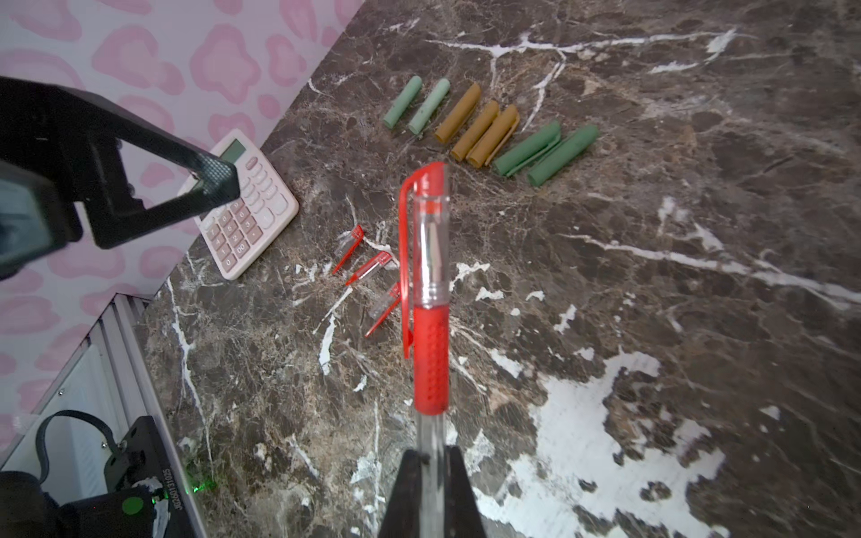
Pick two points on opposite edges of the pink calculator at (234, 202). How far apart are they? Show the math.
Actual size ~ 11.7 cm
Endpoints: (203, 234), (271, 166)
Size in the image = sqrt((271 - 203)**2 + (234 - 166)**2) = 96 px
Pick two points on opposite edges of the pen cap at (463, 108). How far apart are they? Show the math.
Actual size ~ 6.0 cm
Endpoints: (438, 141), (480, 88)
Size in the image = sqrt((480 - 438)**2 + (141 - 88)**2) = 68 px
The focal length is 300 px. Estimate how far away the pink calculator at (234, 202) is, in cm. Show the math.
Depth = focal length * actual size / size in the image = 300 * 11.7 / 96 = 36.6 cm
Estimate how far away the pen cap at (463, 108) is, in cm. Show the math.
Depth = focal length * actual size / size in the image = 300 * 6.0 / 68 = 26.5 cm
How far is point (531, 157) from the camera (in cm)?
25.0
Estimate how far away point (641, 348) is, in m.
0.19
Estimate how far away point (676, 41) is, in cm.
23.7
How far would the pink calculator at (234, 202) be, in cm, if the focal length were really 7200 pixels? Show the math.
Depth = focal length * actual size / size in the image = 7200 * 11.7 / 96 = 877.5 cm
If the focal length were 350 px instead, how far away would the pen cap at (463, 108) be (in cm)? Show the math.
Depth = focal length * actual size / size in the image = 350 * 6.0 / 68 = 30.9 cm
